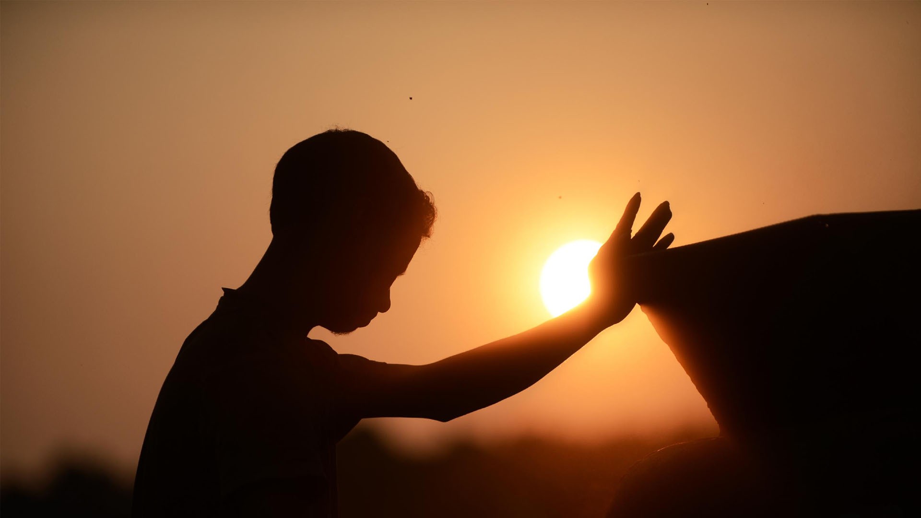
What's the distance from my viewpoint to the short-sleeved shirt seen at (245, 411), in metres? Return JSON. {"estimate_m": 0.739}
